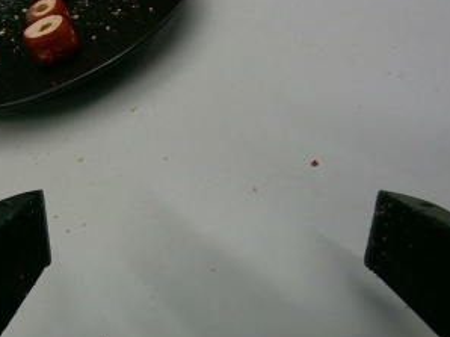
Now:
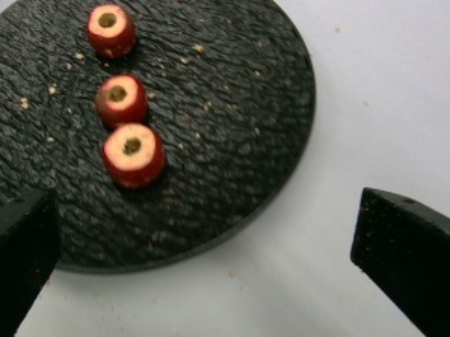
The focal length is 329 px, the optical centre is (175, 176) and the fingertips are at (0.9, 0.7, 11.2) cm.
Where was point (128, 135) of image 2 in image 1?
[43, 22]
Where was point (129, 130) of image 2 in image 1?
[44, 19]
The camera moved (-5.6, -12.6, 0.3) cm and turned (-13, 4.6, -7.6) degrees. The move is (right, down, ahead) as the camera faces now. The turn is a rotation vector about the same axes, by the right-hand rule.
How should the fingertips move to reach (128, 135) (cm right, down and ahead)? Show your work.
In image 1: (43, 22)
Lens distortion: small
Corrected for the turn = (43, 22) rotated by (13, -4.6, 7.6) degrees = (19, -113)
Parallax in y = -113 - 135 = -248 px
Pixels from centre = -113 - 176 = -289 px
Depth = (focal length · move down - pixels from centre · move ahead) / parallax = (329 · (-12.6) - (-289) · 0.3) / (-248) = (-4145.4 - (-86.7)) / (-248) = -4058.7 / (-248) = 16.4 cm
Right of the camera = (x - centre x) · depth / focal length = (128 - 175) · 16.4 / 329 = -2.3 cm
Down from the camera = (y - centre y) · depth / focal length = (135 - 176) · 16.4 / 329 = -2.0 cm
Offset = (right, down, depth) - fingertips = (-2.3, -2.0, 16.4) - (0.9, 0.7, 11.2) = (-3.2, -2.7, 5.2) cm
Is that point where the fingertips would close? no
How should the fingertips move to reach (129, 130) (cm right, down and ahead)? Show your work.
In image 1: (44, 19)
Lens distortion: small
Corrected for the turn = (44, 19) rotated by (13, -4.6, 7.6) degrees = (20, -117)
Parallax in y = -117 - 130 = -247 px
Pixels from centre = -117 - 176 = -293 px
Depth = (focal length · move down - pixels from centre · move ahead) / parallax = (329 · (-12.6) - (-293) · 0.3) / (-247) = (-4145.4 - (-87.9)) / (-247) = -4057.5 / (-247) = 16.4 cm
Right of the camera = (x - centre x) · depth / focal length = (129 - 175) · 16.4 / 329 = -2.3 cm
Down from the camera = (y - centre y) · depth / focal length = (130 - 176) · 16.4 / 329 = -2.3 cm
Offset = (right, down, depth) - fingertips = (-2.3, -2.3, 16.4) - (0.9, 0.7, 11.2) = (-3.2, -3.0, 5.2) cm
Is that point where the fingertips would close? no
